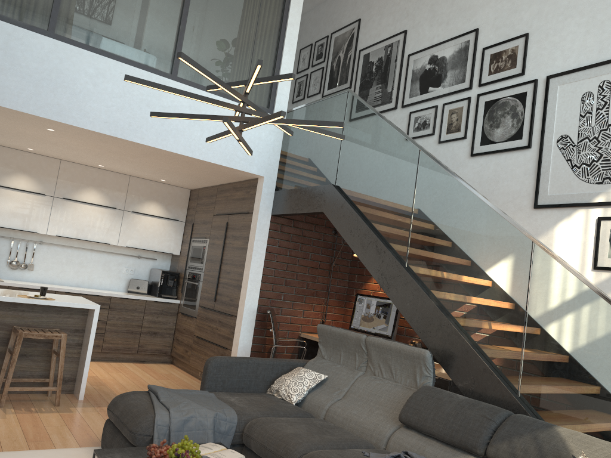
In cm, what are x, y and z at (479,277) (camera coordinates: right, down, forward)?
(116, 32, 352)

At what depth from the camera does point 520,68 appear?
4.92 m

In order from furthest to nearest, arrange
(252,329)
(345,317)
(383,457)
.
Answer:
(345,317) → (252,329) → (383,457)

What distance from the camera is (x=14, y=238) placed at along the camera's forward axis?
21.3 ft

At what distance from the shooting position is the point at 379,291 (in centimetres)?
597

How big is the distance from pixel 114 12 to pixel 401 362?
13.3 ft

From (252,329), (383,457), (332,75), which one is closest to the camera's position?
(383,457)

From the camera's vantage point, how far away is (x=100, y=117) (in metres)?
4.83

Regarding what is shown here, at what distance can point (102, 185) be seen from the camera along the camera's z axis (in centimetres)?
683

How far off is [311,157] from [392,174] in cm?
128

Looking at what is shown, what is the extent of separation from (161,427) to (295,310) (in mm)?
3001

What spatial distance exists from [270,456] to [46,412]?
2.18m

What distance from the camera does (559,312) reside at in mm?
3027

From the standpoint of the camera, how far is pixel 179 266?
24.2 feet

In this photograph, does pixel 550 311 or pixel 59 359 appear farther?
pixel 59 359

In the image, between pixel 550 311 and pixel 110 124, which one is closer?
pixel 550 311

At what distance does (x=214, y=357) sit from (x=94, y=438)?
1.00 m

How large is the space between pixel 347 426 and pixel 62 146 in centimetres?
423

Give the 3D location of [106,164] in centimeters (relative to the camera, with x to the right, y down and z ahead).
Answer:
(-244, -79, 648)

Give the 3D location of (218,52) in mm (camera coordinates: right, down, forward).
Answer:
(-910, -1854, 5546)

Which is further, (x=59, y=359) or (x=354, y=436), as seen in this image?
(x=59, y=359)

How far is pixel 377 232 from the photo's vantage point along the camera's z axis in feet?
14.5

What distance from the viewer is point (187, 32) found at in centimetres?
536
